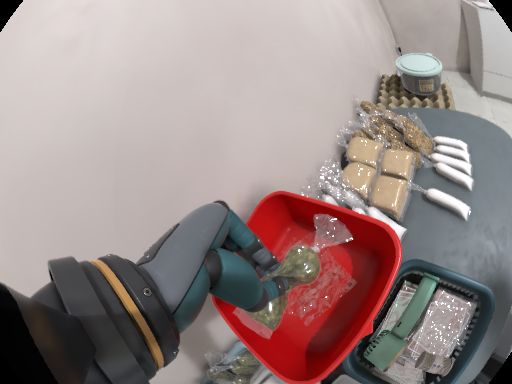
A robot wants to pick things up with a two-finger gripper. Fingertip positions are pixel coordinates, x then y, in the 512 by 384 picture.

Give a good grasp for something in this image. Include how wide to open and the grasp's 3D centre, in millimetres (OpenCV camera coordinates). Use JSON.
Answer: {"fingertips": [[439, 214], [453, 192]], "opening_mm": 70, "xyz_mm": [419, 25, 240]}

